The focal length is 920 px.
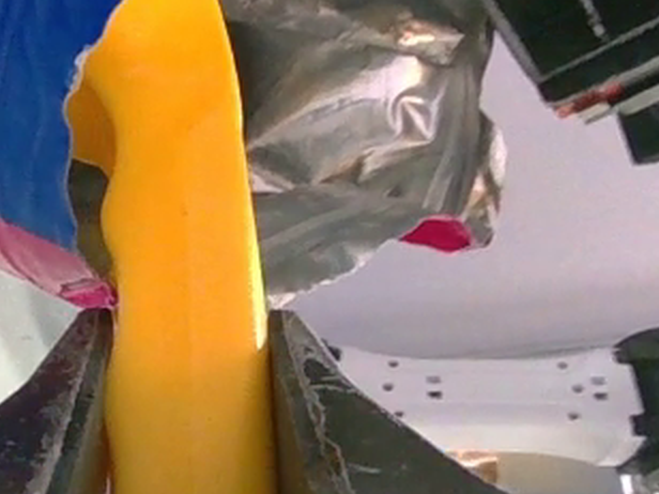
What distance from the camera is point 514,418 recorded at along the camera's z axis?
588mm

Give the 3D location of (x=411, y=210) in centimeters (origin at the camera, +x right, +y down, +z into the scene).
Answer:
(2.2, -1.0, 26.3)

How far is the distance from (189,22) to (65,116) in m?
0.026

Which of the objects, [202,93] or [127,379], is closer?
[127,379]

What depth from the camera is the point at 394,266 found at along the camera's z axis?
3.072 ft

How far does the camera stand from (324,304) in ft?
3.181

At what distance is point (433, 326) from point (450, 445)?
38.1cm

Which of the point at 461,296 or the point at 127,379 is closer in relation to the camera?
the point at 127,379

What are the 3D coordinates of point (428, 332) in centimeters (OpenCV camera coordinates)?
(9.9, 8.8, 97.5)

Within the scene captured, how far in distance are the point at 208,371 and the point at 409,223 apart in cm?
15.5

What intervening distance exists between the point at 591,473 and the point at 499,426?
7.6 centimetres

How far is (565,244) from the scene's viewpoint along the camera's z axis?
908mm

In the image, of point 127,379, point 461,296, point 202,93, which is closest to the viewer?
point 127,379

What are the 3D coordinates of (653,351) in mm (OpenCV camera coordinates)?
(201, 65, 610)

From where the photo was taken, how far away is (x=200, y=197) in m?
0.132

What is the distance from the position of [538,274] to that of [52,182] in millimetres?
822

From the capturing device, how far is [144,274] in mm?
125

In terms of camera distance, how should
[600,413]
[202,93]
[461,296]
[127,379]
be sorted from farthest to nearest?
1. [461,296]
2. [600,413]
3. [202,93]
4. [127,379]

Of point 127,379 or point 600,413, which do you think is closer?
point 127,379

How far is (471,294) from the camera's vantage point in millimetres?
945

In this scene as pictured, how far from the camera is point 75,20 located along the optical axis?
0.459 feet

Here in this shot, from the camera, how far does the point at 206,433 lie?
0.370 feet

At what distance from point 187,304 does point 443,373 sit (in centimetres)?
49.7
